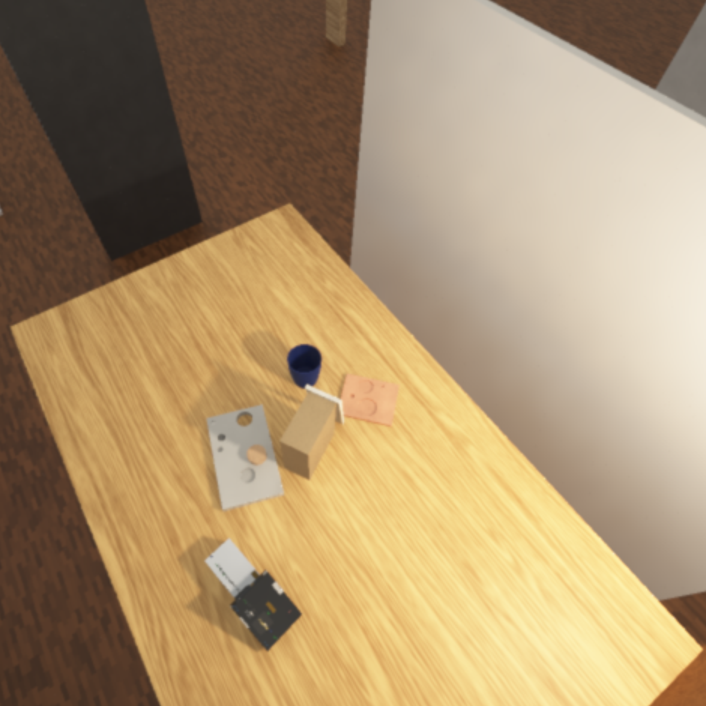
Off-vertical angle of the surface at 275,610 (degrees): 61
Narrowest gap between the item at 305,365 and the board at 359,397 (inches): 2
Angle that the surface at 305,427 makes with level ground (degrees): 0
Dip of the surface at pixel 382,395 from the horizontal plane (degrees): 1
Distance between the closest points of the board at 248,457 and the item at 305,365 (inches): 3
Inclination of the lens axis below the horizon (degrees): 57
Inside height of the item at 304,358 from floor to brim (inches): 3
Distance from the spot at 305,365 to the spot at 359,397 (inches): 6
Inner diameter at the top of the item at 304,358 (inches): 3
